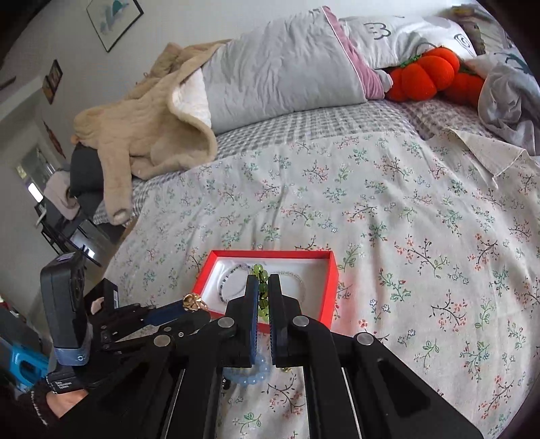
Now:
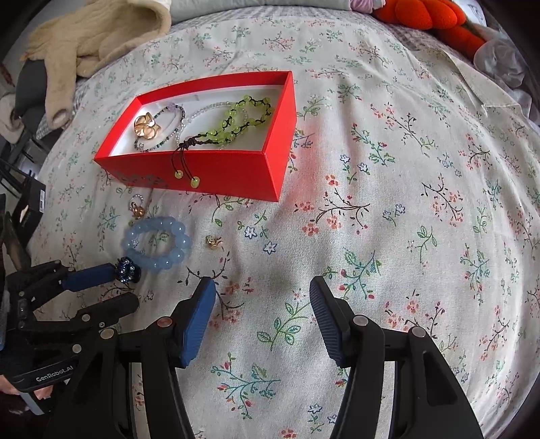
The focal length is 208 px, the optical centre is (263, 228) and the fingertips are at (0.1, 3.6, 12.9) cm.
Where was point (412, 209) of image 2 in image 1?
[421, 329]
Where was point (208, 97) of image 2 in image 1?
[272, 263]
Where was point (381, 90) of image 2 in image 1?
[403, 221]
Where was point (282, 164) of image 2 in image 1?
[330, 316]
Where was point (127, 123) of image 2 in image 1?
[208, 272]
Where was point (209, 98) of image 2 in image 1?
[273, 264]
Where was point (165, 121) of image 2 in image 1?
[241, 278]
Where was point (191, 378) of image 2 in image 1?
out of view
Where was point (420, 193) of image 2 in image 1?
[428, 315]
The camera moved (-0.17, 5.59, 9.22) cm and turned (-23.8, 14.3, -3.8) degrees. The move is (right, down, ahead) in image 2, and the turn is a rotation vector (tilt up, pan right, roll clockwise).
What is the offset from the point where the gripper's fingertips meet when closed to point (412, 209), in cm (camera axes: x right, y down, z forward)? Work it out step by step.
In image 1: (421, 329)
Lens distortion: too large to triangulate
Depth ≈ 13.7 cm
Right of the camera ≈ 12.1 cm
Down from the camera ≈ -1.5 cm
Offset = (right, down, depth) − fingertips = (12.1, -1.5, 13.7) − (0.1, 3.6, 12.9) = (12.0, -5.1, 0.8) cm
Between the fingers? no
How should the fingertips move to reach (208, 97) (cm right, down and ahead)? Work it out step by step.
In image 1: (272, 263)
Lens distortion: too large to triangulate
Depth ≈ 15.9 cm
Right of the camera ≈ -5.1 cm
Down from the camera ≈ -12.0 cm
Offset = (right, down, depth) − fingertips = (-5.1, -12.0, 15.9) − (0.1, 3.6, 12.9) = (-5.2, -15.6, 3.0) cm
Between the fingers? no
